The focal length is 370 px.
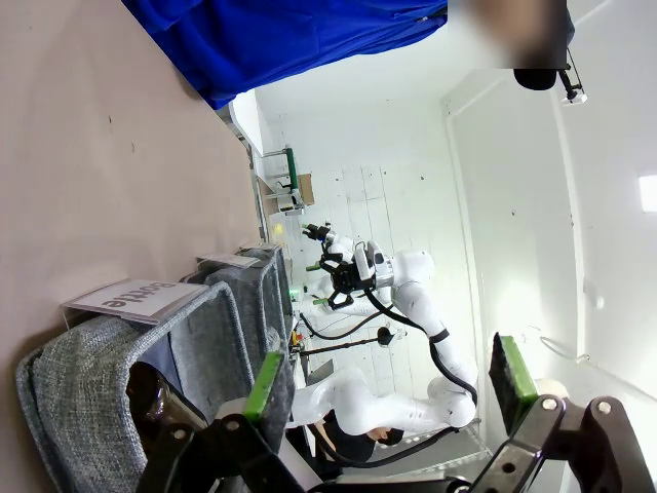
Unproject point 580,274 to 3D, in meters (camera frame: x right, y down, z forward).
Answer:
(1.606, 0.144, 1.993)

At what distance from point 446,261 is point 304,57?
11.261 ft

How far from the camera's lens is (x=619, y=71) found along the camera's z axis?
134.6cm

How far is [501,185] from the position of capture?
9.380ft

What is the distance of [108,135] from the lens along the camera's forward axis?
317mm

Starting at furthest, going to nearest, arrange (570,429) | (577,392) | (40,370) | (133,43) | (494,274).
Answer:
(494,274) → (577,392) → (133,43) → (40,370) → (570,429)

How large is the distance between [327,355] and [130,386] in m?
2.941

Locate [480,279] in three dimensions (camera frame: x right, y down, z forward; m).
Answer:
(1.519, 0.276, 3.497)

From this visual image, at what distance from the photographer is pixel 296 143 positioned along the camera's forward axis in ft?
12.243

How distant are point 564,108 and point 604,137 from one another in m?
0.381

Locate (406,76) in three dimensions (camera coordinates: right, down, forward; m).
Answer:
(0.704, -1.598, 3.084)

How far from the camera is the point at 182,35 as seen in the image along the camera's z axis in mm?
493

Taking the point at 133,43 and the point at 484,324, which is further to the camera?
the point at 484,324

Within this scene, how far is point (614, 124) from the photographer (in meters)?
1.500

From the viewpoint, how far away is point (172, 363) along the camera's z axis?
0.391m

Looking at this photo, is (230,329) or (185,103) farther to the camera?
(185,103)

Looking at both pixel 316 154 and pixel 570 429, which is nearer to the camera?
pixel 570 429

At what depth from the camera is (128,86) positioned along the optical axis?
0.363 meters

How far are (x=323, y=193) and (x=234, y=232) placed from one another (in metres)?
2.928

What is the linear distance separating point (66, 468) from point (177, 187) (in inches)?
16.99

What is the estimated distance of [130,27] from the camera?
35.8 centimetres

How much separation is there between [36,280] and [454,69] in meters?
3.438

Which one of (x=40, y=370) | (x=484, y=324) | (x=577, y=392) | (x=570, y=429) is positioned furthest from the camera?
(x=484, y=324)
